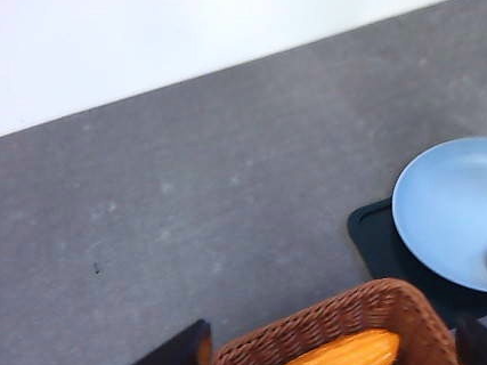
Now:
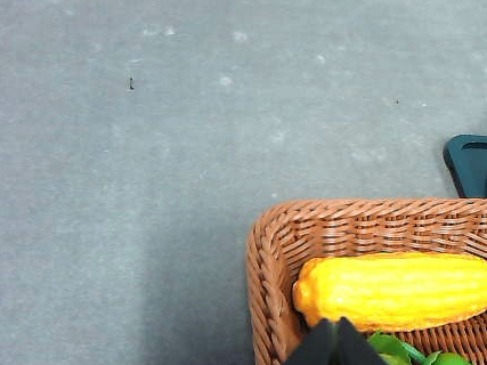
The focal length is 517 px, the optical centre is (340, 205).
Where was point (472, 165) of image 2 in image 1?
[371, 234]
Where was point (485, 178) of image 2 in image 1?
[384, 239]
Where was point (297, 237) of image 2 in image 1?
out of view
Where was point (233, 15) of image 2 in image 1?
[157, 169]
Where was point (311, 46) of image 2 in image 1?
[225, 171]
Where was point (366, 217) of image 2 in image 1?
[283, 333]
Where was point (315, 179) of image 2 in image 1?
[252, 295]
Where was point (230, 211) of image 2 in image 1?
hidden
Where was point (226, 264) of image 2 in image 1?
out of view
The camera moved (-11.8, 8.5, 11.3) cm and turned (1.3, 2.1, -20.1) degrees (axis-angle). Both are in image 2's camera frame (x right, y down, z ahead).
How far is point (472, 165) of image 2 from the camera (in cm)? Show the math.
In image 1: (371, 234)
Lens distortion: small
With the camera's turn undone = (371, 234) rotated by (-1.3, -2.1, 20.1) degrees = (339, 251)
Parallax in x = 339 - 472 = -133 px
Pixels from centre = 339 - 340 = -1 px
Depth = (focal length * move right - pixels from centre * move ahead) / parallax = (517 * (-11.8) - (-1) * 11.3) / (-133) = (-6100.6 - (-11.3)) / (-133) = -6089.3 / (-133) = 45.8 cm
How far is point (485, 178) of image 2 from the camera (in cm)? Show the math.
In image 1: (384, 239)
Lens distortion: small
With the camera's turn undone = (384, 239) rotated by (-1.3, -2.1, 20.1) degrees = (349, 260)
Parallax in x = 349 - 485 = -136 px
Pixels from centre = 349 - 340 = 9 px
Depth = (focal length * move right - pixels from centre * move ahead) / parallax = (517 * (-11.8) - 9 * 11.3) / (-136) = (-6100.6 - 101.7) / (-136) = -6202.3 / (-136) = 45.6 cm
